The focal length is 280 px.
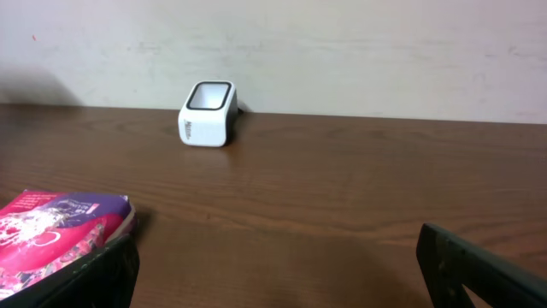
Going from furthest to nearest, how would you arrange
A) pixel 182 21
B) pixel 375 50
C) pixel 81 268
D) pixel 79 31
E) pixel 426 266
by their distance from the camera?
1. pixel 79 31
2. pixel 182 21
3. pixel 375 50
4. pixel 426 266
5. pixel 81 268

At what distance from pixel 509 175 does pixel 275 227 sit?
351 millimetres

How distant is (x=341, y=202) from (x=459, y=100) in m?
0.369

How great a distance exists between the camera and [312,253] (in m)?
0.294

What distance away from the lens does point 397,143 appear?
1.606ft

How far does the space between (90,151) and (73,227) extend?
0.952 ft

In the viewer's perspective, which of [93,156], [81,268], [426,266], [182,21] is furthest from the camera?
[182,21]

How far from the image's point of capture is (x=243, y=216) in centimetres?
34.7

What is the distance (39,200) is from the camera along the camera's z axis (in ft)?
0.966

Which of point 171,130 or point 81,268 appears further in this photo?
point 171,130

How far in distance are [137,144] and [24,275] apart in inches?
12.78

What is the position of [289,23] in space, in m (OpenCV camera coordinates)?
(0.035, -0.246, 0.526)

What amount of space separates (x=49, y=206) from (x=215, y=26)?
16.80 inches

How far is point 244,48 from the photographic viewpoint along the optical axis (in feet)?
1.851

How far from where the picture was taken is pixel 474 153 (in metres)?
0.453

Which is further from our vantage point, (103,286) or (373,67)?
(373,67)

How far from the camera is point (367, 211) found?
0.345 m

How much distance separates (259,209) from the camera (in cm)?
35.6

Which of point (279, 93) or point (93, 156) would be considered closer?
point (93, 156)

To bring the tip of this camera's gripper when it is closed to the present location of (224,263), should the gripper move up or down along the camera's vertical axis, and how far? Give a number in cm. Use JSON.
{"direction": "down", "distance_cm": 8.0}

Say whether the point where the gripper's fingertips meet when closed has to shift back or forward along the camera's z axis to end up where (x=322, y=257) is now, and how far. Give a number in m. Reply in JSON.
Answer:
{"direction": "forward", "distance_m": 0.194}

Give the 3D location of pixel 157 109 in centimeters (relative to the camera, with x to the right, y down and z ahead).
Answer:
(-27.4, -10.4, 66.9)

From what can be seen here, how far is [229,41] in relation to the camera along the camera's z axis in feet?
1.846

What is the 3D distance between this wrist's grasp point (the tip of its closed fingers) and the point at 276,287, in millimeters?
191

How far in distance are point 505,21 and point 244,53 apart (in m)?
0.463

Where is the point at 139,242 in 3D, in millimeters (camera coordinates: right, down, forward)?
(-150, 102, 315)

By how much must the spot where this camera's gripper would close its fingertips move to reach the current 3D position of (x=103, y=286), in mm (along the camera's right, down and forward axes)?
(-47, 2, -18)
